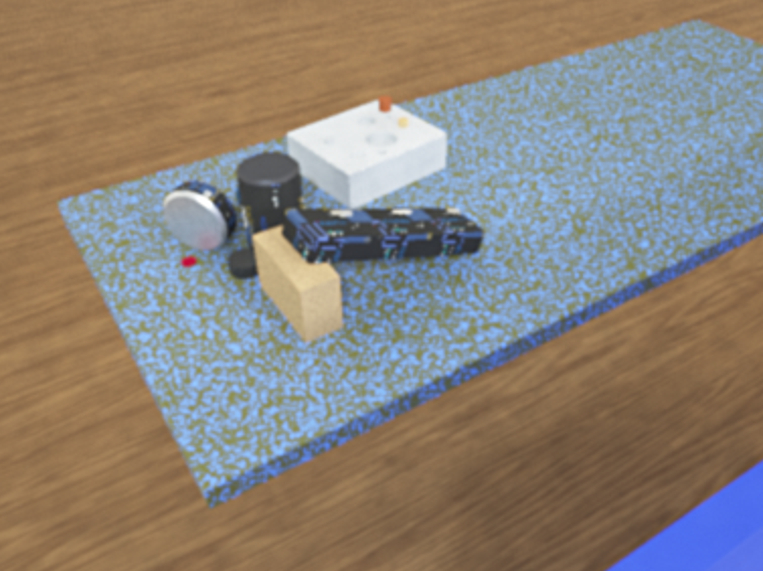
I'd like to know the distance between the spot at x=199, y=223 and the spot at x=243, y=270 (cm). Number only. 8
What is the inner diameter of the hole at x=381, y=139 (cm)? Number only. 5
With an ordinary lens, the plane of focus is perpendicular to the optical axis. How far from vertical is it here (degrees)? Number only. 39
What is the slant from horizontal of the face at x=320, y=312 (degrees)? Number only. 90
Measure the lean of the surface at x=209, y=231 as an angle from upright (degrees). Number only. 0
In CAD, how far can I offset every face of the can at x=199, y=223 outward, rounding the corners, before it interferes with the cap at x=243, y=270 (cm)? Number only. 2
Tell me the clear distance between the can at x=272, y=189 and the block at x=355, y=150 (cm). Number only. 8
